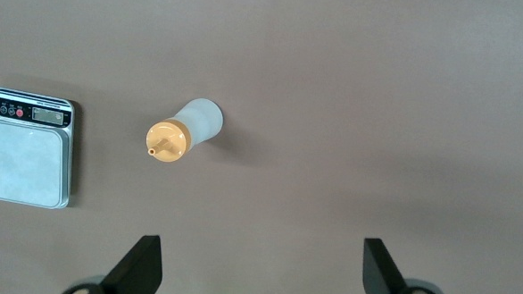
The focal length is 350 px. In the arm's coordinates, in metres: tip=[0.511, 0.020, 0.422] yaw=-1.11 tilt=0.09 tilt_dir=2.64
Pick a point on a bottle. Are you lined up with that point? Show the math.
Bottle: at (197, 122)
Spot straight below the gripper: (297, 112)
Gap right in the picture ≈ -0.138 m
Gap up in the picture ≈ 0.001 m
Picture right, in the arm's axes = (cos(yaw), sin(yaw)) = (cos(-1.11), sin(-1.11)) = (0.445, -0.896)
Picture up, in the arm's axes = (-sin(yaw), cos(yaw)) = (0.896, 0.445)
Move = gap right × picture right + gap up × picture up = -0.138 × (0.445, -0.896) + 0.001 × (0.896, 0.445) = (-0.061, 0.124) m
New position = tip + move = (0.511, 0.020) + (-0.061, 0.124) = (0.450, 0.144) m
Distance to move = √((-0.061)² + 0.124²) = 0.138 m
Lined up (within 0.02 m)? 0.138 ≥ 0.02, so no
